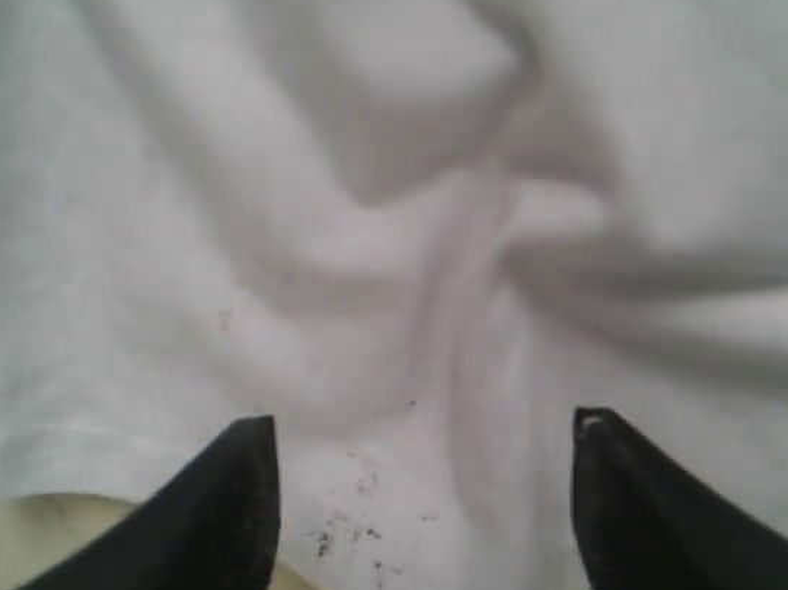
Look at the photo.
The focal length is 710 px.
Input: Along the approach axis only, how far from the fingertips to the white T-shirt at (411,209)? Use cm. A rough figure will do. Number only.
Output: 4
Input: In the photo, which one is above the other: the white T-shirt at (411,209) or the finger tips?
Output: the white T-shirt at (411,209)
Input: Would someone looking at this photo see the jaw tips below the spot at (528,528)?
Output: no
